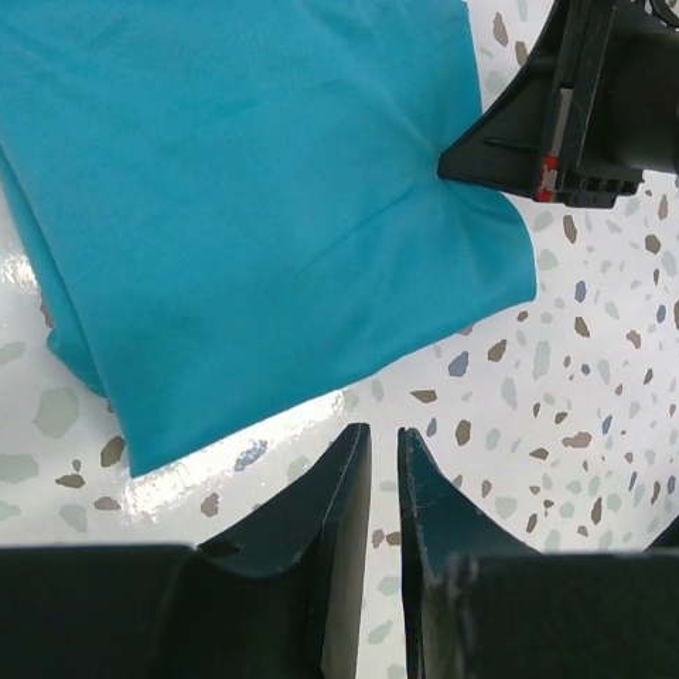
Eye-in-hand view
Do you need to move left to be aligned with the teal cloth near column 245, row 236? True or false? True.
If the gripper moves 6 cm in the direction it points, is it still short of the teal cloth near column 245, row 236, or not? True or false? True.
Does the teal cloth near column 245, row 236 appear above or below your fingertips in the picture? Above.
